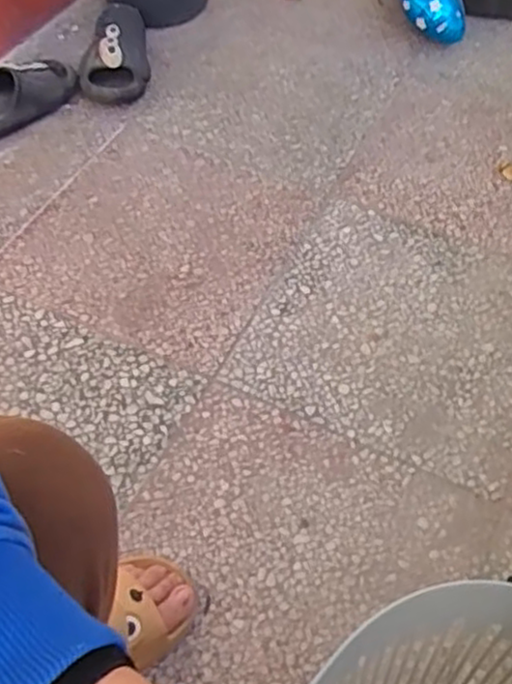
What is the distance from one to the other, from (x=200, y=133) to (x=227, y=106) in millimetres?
87

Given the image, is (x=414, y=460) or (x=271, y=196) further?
(x=271, y=196)

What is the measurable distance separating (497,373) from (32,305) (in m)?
0.671

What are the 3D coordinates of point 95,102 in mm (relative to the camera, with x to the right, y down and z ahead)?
(-294, -438, 1318)

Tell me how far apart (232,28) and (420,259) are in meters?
0.717

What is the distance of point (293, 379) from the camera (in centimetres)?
99.0

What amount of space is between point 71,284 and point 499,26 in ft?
3.634

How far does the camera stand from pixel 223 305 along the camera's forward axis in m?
1.071

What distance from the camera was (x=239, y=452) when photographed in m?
0.923

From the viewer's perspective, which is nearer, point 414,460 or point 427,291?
point 414,460

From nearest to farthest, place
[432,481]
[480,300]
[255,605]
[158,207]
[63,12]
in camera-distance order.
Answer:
[255,605], [432,481], [480,300], [158,207], [63,12]

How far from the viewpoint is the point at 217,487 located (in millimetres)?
894

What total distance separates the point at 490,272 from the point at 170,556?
633 mm

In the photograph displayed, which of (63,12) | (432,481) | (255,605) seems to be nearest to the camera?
(255,605)

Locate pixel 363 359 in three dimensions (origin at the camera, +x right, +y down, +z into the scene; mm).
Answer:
(151, 24, 1005)

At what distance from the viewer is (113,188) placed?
1219mm

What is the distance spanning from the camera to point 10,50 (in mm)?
1402

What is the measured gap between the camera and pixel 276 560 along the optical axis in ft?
2.745

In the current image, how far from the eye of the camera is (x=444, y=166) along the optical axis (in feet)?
4.103

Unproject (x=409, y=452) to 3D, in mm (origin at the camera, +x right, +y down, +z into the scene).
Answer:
(197, 141, 920)

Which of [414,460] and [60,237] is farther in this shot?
[60,237]

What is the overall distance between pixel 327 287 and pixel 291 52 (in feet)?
2.098

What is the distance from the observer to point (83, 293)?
107.9 cm
